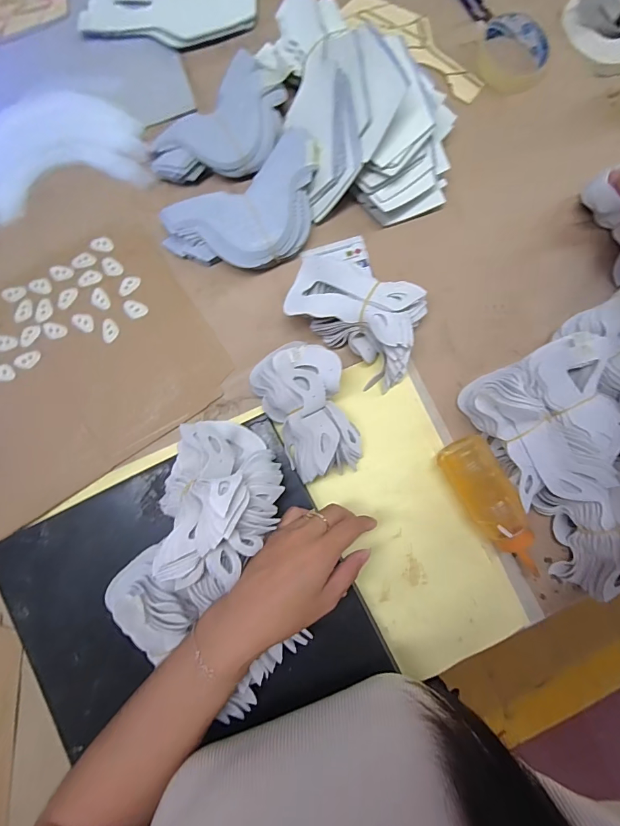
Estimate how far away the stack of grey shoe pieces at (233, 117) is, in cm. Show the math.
Edges: (264, 71), (161, 179)
Actual size ≈ 16.8 cm
Size in the image = √((264 − 161)² + (179 − 71)²) = 149 px
Focal length ≈ 400 px
Depth = focal length × actual size / size in the image = 400 × 16.8 / 149 = 45.1 cm
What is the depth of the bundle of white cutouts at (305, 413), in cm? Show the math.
Edges: (284, 345), (326, 475)
Actual size ≈ 13.6 cm
Size in the image = √((326 − 284)² + (475 − 345)²) = 137 px
Depth = focal length × actual size / size in the image = 400 × 13.6 / 137 = 39.7 cm
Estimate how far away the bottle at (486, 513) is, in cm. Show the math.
Edges: (452, 442), (536, 575)
Actual size ≈ 15.7 cm
Size in the image = √((536 − 452)² + (575 − 442)²) = 157 px
Depth = focal length × actual size / size in the image = 400 × 15.7 / 157 = 40.0 cm
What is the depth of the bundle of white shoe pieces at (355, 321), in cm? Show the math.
Edges: (286, 294), (414, 343)
Actual size ≈ 14.2 cm
Size in the image = √((414 − 286)² + (343 − 294)²) = 137 px
Depth = focal length × actual size / size in the image = 400 × 14.2 / 137 = 41.5 cm
